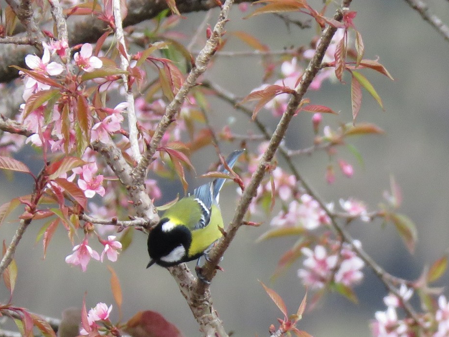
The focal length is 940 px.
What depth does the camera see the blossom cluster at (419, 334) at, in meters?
0.775 meters
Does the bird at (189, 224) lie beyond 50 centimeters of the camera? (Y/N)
Y
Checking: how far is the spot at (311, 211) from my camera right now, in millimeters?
845 millimeters
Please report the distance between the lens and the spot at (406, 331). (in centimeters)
77.7 centimeters
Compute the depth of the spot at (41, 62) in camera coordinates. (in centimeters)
46.5 centimeters
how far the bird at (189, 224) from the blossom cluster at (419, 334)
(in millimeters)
221 millimeters
